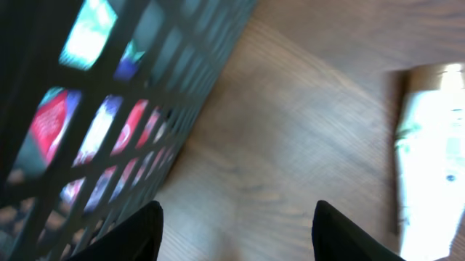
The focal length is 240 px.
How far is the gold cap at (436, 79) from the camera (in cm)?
23.0
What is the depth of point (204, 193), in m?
0.304
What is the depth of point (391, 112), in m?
0.269
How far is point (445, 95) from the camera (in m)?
0.214
